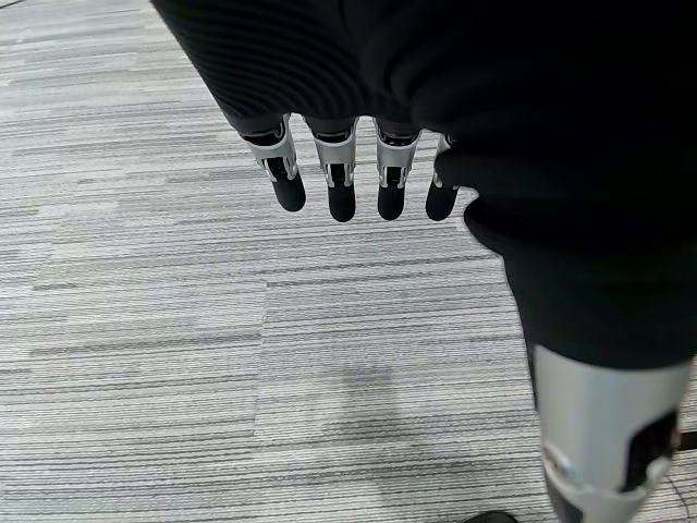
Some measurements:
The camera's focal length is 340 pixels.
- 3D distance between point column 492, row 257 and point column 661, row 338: 60.3 centimeters
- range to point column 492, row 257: 62.8 centimeters
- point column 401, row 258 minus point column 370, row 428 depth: 12.8 centimeters
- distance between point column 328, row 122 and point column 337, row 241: 53.4 centimeters
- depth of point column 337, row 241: 65.0 centimeters
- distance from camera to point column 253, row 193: 70.3 centimeters
